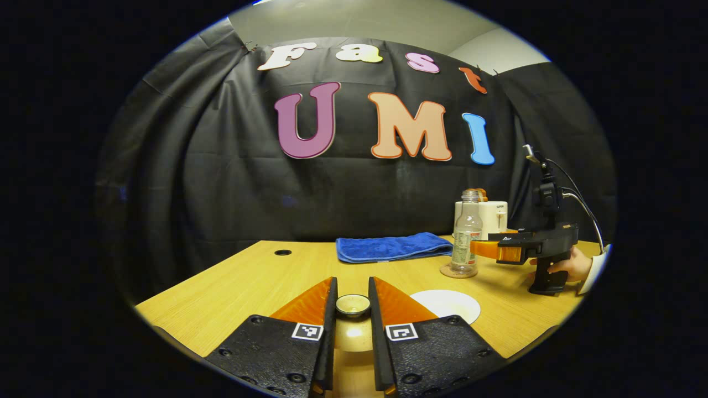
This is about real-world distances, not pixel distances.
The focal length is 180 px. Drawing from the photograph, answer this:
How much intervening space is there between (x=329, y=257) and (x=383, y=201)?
0.945 ft

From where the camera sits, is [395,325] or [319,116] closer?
[395,325]

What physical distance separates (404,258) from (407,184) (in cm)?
30.5

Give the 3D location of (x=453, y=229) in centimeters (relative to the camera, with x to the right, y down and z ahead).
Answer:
(42.2, 12.1, 64.3)

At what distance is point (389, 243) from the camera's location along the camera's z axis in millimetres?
505

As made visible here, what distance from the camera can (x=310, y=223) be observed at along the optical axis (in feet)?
2.024

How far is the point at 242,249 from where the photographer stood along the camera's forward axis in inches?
22.28

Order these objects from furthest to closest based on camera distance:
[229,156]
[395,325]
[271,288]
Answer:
[229,156], [271,288], [395,325]

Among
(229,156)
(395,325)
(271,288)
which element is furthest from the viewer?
(229,156)

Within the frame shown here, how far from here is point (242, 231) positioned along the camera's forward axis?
571 mm

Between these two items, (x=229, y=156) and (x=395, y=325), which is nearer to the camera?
(x=395, y=325)

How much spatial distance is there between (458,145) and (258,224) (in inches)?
33.94

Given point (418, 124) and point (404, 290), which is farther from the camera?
point (418, 124)

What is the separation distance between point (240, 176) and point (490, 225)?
86.4 centimetres

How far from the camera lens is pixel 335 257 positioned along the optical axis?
0.472m

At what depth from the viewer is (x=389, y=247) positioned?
47.6 centimetres

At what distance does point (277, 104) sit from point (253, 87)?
19.9 cm

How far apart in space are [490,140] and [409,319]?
0.890 meters

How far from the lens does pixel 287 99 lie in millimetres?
543

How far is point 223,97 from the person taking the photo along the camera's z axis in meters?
0.452

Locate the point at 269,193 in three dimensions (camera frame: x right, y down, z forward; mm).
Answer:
(-299, -39, 587)

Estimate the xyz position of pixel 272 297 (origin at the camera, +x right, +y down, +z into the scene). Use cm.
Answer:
(-13.2, 17.8, 23.6)

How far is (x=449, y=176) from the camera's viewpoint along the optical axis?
1.997ft
